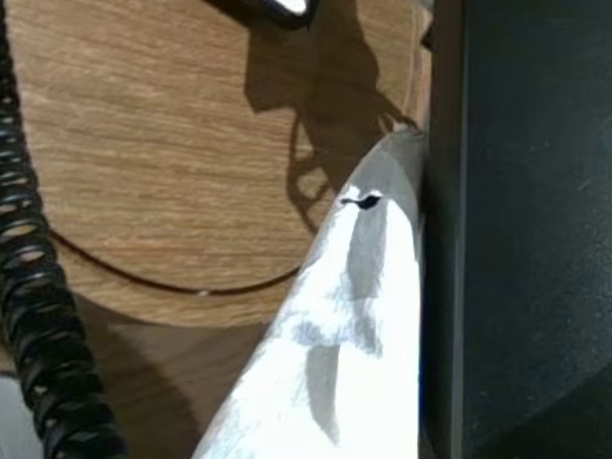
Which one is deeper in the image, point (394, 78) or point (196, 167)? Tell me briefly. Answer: Point (394, 78), I'd say.
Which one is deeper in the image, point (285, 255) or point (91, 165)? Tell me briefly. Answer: Point (285, 255), I'd say.
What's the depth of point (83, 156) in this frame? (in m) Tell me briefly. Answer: Roughly 0.454 m from the viewpoint.
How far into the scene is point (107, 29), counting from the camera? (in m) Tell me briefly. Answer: 0.458 m.
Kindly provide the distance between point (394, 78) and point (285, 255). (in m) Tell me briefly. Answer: Close to 0.156 m.
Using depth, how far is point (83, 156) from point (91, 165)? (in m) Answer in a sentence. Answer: I'd say 0.006 m.
